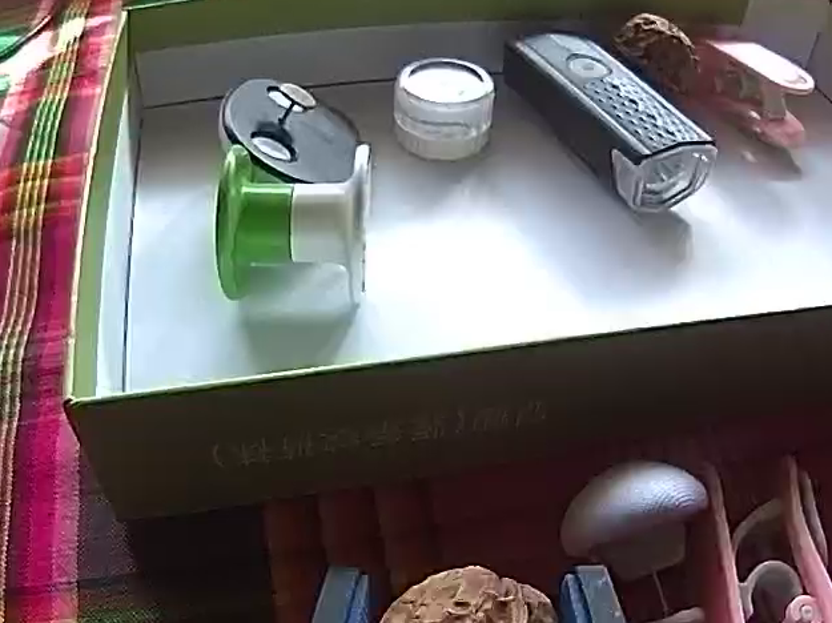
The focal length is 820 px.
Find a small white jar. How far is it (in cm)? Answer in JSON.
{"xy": [443, 104], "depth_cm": 20.6}
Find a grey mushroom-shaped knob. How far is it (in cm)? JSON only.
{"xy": [630, 510], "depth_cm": 12.8}
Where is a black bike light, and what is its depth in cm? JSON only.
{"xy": [610, 117], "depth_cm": 20.1}
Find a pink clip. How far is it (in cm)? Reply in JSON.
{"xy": [770, 610], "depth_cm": 12.9}
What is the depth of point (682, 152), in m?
0.20
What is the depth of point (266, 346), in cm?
17.1
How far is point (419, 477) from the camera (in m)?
0.15
